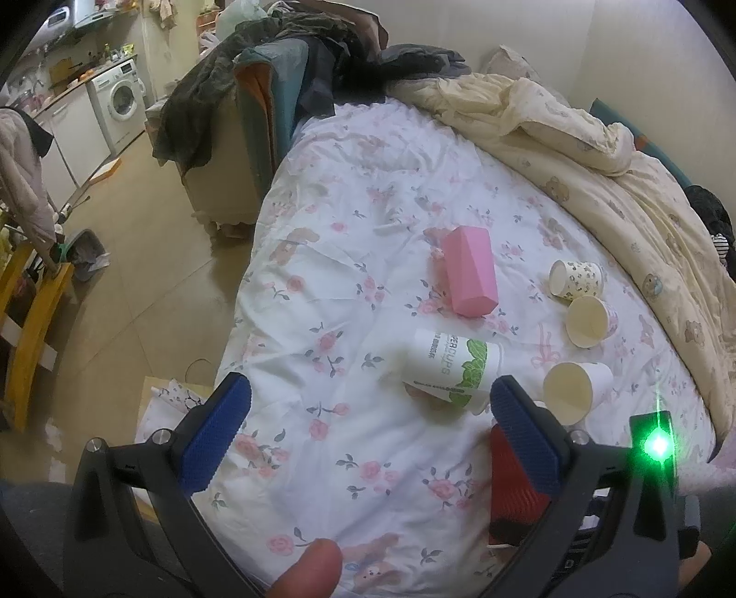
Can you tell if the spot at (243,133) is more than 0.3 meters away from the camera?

Yes

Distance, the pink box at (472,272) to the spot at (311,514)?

0.282 meters

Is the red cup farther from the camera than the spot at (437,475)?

No

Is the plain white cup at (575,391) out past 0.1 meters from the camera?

Yes

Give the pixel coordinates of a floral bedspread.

(368,230)

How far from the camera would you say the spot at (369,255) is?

0.330 meters

